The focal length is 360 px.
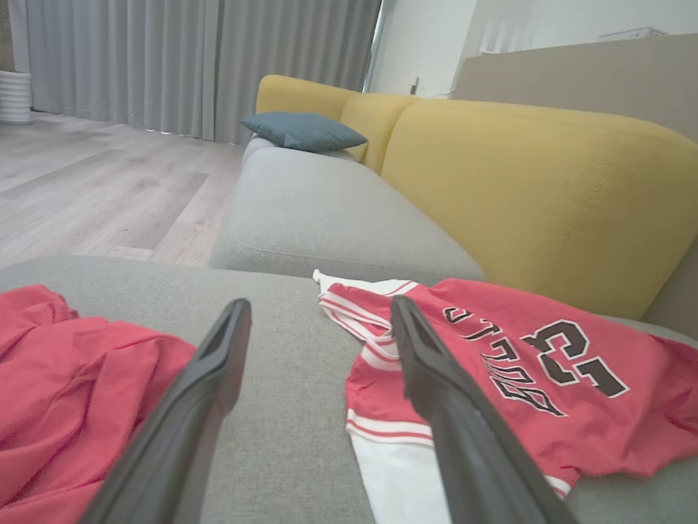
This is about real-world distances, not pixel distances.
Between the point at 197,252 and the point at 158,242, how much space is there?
0.518 ft

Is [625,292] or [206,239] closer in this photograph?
[625,292]

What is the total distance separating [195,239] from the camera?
1.34 m

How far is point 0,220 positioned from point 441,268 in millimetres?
1484

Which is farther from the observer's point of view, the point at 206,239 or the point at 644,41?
the point at 206,239

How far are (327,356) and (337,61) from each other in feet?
12.01

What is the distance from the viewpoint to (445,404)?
0.236ft

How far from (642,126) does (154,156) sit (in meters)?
2.57

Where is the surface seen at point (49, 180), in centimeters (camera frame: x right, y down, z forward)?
(-141.7, -39.0, 155.6)

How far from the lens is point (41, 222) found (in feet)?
3.89

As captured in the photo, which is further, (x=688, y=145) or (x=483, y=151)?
(x=483, y=151)

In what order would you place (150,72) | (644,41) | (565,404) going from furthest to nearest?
(150,72), (644,41), (565,404)

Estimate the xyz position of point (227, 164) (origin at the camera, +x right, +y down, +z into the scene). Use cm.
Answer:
(-91.5, -73.7, 263.4)

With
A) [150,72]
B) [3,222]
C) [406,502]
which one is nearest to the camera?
[406,502]

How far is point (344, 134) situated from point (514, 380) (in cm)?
161.9

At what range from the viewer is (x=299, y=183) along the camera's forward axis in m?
0.98

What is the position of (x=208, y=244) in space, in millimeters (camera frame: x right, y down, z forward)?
(-540, -66, 1329)

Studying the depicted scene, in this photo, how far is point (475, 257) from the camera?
0.87 m

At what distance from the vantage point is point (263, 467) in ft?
0.70

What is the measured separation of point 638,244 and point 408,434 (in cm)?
66.5

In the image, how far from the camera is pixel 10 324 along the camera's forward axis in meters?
0.22

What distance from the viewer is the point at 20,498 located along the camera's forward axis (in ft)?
0.47

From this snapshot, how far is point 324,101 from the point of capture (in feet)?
8.80
